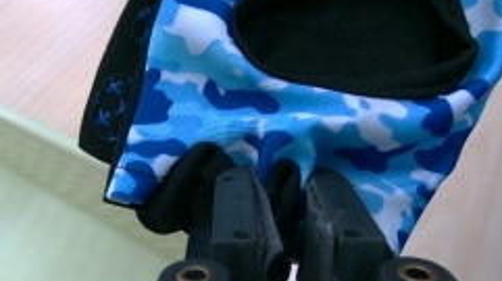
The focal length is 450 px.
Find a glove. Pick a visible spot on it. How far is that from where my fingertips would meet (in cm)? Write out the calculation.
Where the fingertips would meet: at (280, 200), depth ≈ 11.4 cm
Glove: at (311, 44), depth ≈ 10.4 cm
Ahead = object depth - fingertip depth = 10.4 - 11.4 = -1.0 cm
Right of the fingertips ≈ 0.6 cm
Down from the fingertips ≈ -3.7 cm
Distance = √(ahead² + right² + down²) = √((-1.0)² + 0.6² + (-3.7)²) = 3.9 cm
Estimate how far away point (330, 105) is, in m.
0.097
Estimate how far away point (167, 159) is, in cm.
9.4
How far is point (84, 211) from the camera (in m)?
0.264
